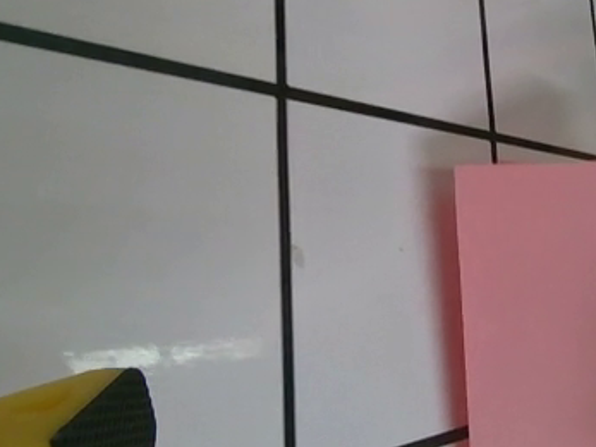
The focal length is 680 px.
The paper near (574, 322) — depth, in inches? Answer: Approximately 8.4 inches.
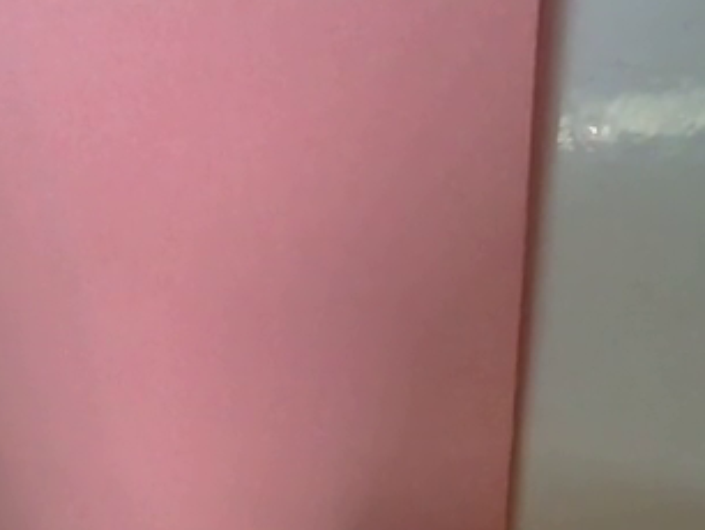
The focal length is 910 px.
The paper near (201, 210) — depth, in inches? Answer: Approximately 3.6 inches.
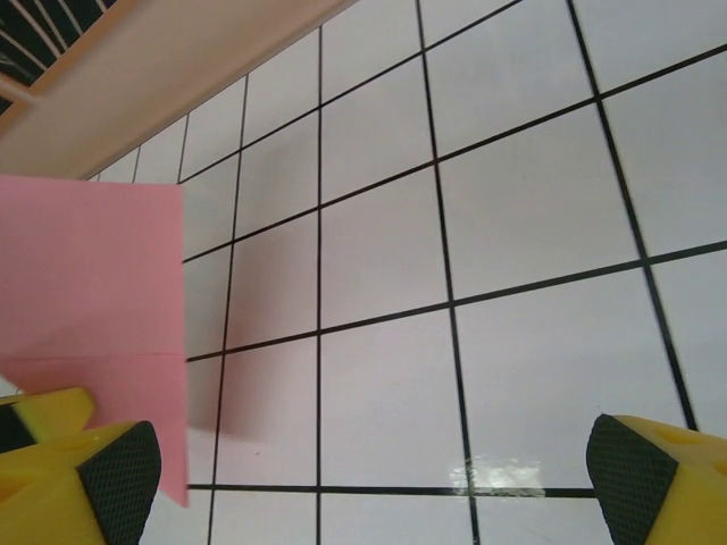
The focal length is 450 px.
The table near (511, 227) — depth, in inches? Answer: Approximately 10.1 inches.
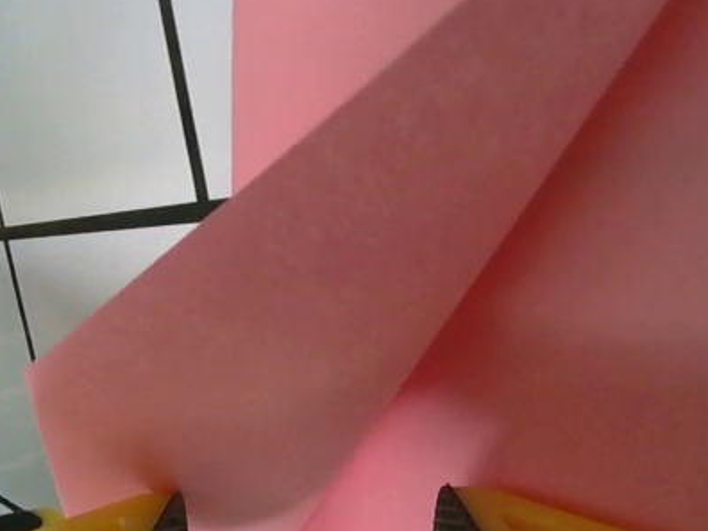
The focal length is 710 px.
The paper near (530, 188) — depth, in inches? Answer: Approximately 3.3 inches.
